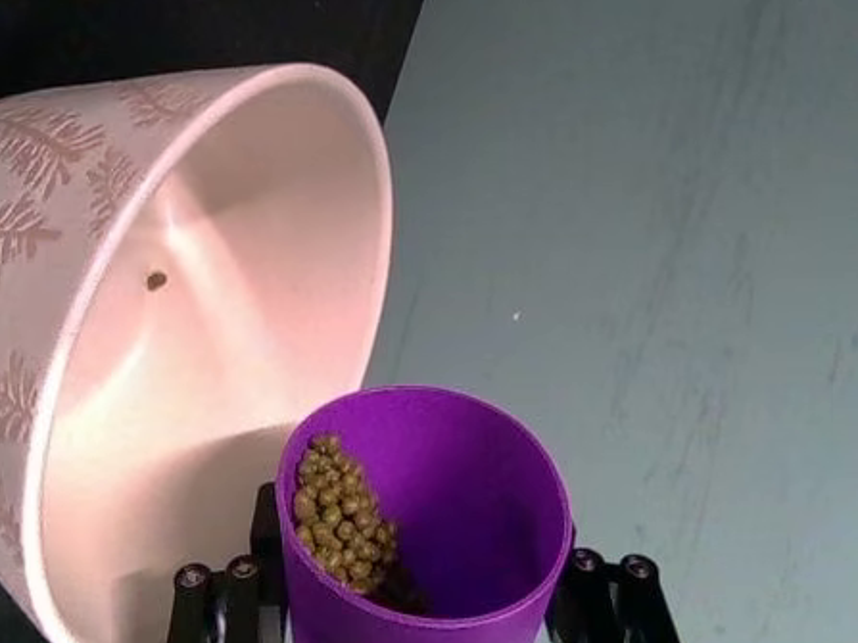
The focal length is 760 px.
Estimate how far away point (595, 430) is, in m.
0.603
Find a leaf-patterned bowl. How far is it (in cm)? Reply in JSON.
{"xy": [64, 248], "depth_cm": 11.5}
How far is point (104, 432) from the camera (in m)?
0.214
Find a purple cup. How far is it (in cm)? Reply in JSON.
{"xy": [469, 488], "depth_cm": 15.8}
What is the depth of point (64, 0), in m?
0.196
